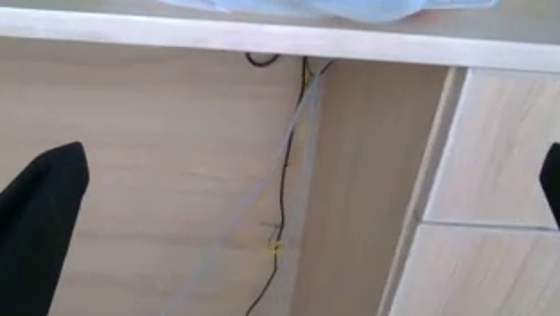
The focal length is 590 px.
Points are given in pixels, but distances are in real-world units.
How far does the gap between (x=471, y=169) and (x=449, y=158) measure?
2.2 cm

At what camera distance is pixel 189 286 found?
110.1cm

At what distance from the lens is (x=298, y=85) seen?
87.0 cm

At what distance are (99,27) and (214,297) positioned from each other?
2.757 ft

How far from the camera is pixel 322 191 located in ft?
2.665

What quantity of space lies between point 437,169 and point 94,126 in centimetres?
63.0

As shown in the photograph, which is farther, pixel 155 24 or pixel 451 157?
pixel 451 157

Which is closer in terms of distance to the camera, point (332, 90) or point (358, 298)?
point (358, 298)

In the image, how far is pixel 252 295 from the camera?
3.647 ft

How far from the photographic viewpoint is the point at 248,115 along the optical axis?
900 millimetres

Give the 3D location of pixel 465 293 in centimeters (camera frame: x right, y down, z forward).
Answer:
(15.7, 11.7, 49.8)

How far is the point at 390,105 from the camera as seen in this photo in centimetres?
51.8

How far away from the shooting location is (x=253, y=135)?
0.918 meters

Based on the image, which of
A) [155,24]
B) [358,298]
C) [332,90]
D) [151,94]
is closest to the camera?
[155,24]

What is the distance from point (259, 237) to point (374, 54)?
2.307ft

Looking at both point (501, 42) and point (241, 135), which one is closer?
point (501, 42)

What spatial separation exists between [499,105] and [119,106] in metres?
0.631

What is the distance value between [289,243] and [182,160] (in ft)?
0.800

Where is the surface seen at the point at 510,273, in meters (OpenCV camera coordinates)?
(0.192, 0.098, 0.491)

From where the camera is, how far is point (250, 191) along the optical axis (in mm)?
978

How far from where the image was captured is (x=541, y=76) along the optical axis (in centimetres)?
38.8

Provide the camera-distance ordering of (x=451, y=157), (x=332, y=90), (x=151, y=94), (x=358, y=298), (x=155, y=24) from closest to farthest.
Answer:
(x=155, y=24)
(x=451, y=157)
(x=358, y=298)
(x=332, y=90)
(x=151, y=94)

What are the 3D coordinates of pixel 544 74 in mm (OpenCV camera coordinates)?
(172, -54, 388)
